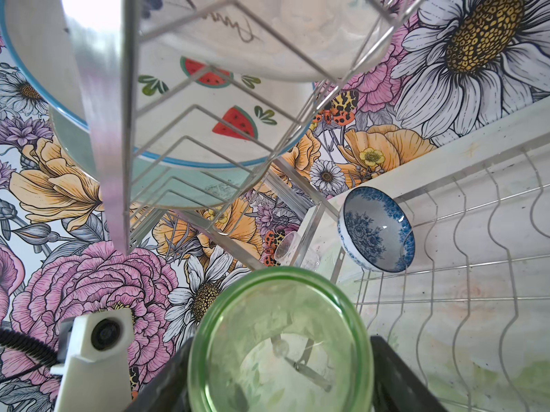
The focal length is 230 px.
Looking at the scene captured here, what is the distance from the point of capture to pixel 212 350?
0.077 meters

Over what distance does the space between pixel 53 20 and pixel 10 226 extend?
2.006ft

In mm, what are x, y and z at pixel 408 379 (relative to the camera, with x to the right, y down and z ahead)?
(39, 48, 64)

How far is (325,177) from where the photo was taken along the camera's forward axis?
29.89 inches

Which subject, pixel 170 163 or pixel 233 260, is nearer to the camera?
pixel 170 163

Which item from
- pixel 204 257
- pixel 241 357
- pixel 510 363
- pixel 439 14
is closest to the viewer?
pixel 241 357

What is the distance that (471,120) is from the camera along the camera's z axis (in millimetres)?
442

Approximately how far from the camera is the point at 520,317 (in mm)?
210

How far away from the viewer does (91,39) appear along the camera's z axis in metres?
0.051

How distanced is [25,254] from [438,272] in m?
0.819

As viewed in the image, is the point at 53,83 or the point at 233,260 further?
the point at 233,260

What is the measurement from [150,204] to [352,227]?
0.890 feet

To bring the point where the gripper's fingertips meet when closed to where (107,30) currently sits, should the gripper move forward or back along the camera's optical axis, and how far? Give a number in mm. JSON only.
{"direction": "back", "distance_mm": 44}

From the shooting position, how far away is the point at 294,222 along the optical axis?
0.899 meters

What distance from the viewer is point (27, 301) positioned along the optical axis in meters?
0.522

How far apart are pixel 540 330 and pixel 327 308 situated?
0.258m

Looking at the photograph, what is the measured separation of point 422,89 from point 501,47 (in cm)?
11.4

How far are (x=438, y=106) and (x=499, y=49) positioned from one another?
0.108 metres

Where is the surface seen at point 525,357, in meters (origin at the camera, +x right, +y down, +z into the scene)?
(0.225, 0.127, 0.190)

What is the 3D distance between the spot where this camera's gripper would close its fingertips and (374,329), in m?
0.300

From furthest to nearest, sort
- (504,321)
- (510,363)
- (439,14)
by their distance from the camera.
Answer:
(439,14), (504,321), (510,363)

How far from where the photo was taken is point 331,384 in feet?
0.220

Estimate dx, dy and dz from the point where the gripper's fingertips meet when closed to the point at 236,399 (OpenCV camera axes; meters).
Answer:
(-0.015, 0.000, -0.023)

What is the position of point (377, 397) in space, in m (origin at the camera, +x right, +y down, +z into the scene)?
(0.035, 0.061, 0.074)

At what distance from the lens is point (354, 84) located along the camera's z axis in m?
0.510

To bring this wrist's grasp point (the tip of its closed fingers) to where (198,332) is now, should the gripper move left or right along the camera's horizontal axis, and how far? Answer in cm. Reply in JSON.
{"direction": "left", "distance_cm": 3.0}

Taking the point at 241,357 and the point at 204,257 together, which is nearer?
the point at 241,357
